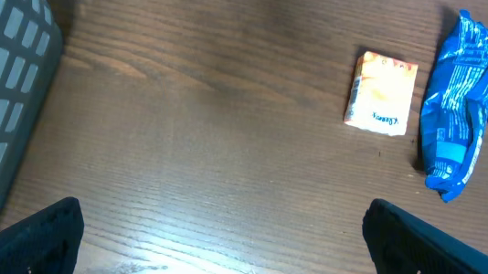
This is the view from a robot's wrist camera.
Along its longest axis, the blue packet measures 173 millimetres.
